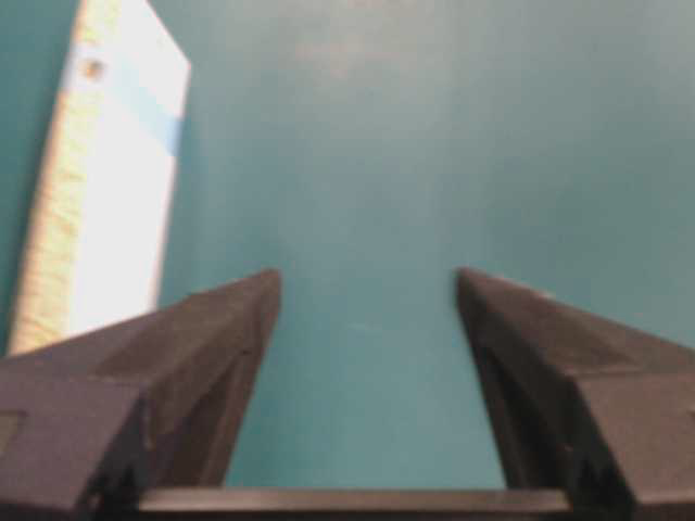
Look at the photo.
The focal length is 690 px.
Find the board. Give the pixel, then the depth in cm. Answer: (121, 185), 22.6 cm
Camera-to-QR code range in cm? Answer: no QR code in view
